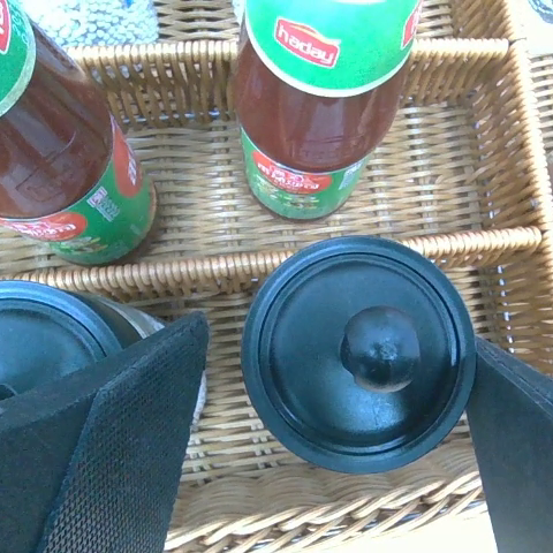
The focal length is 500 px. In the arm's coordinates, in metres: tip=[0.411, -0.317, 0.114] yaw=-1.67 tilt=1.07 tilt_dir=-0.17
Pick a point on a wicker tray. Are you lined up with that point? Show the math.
Wicker tray: pixel (453, 192)
Going straight down, the gripper lands at: (329, 343)
Offset right in the picture ≈ 0.073 m
Offset up in the picture ≈ 0.085 m
Picture right, in the arm's axes = (cos(yaw), sin(yaw)) = (cos(-1.67), sin(-1.67)) = (-0.099, -0.995)
Picture up, in the arm's axes = (-sin(yaw), cos(yaw)) = (0.995, -0.099)
Move = offset right × picture right + offset up × picture up = 0.073 × (-0.099, -0.995) + 0.085 × (0.995, -0.099) = (0.077, -0.081) m
New position = tip + move = (0.411, -0.317) + (0.077, -0.081) = (0.488, -0.398) m
Distance to move = √(0.077² + (-0.081)²) = 0.112 m
Lined up (within 0.02 m)? 0.112 ≥ 0.02, so no
